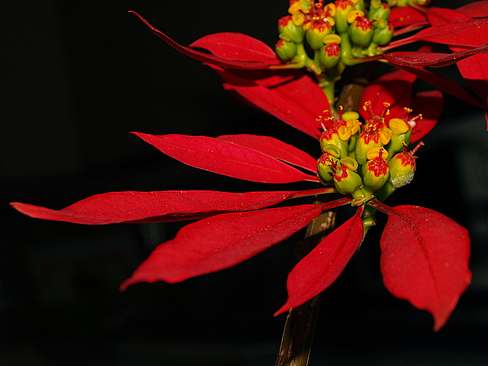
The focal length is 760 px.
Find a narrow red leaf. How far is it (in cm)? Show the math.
Pixel: (159, 206)
Opposite edges: (15, 209), (330, 190)
Span in pixels = sqrt((330 - 15)^2 + (209 - 190)^2) = 316 px
Actual span ≈ 6.9 cm
Distance from the camera = focal length * actual span / span in pixels = 760 * 6.9 / 316 = 16.6 cm
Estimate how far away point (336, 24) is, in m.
0.22
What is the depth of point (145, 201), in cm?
16.8
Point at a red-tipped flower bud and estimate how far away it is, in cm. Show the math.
Pixel: (376, 169)
Opposite edges: (374, 190), (379, 147)
Span in pixels = sqrt((379 - 374)^2 + (190 - 147)^2) = 43 px
Actual span ≈ 1.0 cm
Distance from the camera = focal length * actual span / span in pixels = 760 * 1.0 / 43 = 17.7 cm
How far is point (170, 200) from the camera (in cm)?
17.0
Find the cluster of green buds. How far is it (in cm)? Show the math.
Pixel: (366, 153)
Opposite edges: (317, 160), (422, 143)
Span in pixels = sqrt((422 - 317)^2 + (160 - 143)^2) = 106 px
Actual span ≈ 2.8 cm
Distance from the camera = focal length * actual span / span in pixels = 760 * 2.8 / 106 = 20.1 cm
